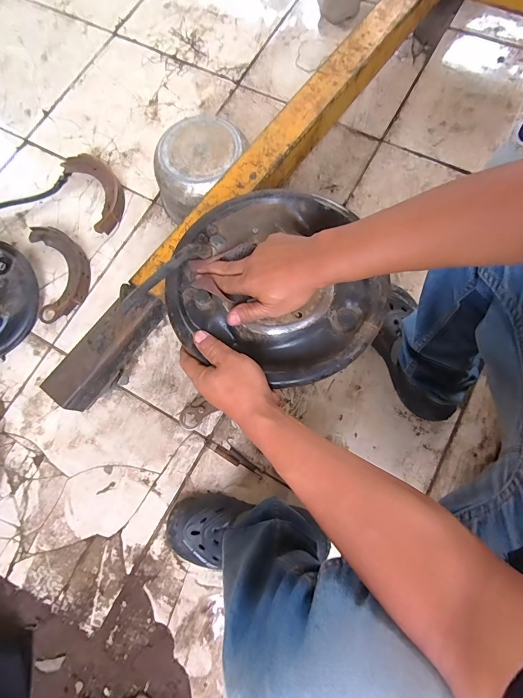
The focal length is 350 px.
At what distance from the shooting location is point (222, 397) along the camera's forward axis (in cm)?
36.3

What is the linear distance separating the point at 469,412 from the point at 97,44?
1293mm

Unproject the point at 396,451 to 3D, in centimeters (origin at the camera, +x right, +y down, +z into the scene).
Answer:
(25.6, 19.4, 67.0)

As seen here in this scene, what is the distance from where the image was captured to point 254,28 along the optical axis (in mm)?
935

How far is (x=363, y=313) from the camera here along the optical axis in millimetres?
425

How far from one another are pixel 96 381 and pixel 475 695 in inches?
22.71

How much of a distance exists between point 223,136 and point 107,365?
51.1 centimetres

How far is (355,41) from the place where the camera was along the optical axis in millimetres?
715

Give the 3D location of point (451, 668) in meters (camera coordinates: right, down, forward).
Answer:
(0.111, 0.186, 0.206)

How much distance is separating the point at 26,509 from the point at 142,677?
14.32 inches

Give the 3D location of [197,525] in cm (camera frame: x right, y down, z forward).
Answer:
(-10.9, 30.2, 60.5)

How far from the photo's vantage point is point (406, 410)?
685 mm

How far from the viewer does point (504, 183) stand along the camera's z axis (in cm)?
26.6

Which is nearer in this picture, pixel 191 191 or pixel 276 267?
pixel 276 267

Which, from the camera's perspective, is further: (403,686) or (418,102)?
(418,102)

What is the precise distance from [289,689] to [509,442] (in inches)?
13.10

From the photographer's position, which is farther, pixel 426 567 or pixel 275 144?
pixel 275 144

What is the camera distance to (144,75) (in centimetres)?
92.3

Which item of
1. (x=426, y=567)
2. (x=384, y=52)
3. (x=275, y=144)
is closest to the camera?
(x=426, y=567)

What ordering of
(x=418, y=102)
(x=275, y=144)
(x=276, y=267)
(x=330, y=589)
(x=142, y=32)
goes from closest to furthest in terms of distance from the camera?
(x=330, y=589), (x=276, y=267), (x=275, y=144), (x=418, y=102), (x=142, y=32)

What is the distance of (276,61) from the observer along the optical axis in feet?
3.021

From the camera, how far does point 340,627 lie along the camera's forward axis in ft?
0.774

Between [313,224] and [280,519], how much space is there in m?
0.413
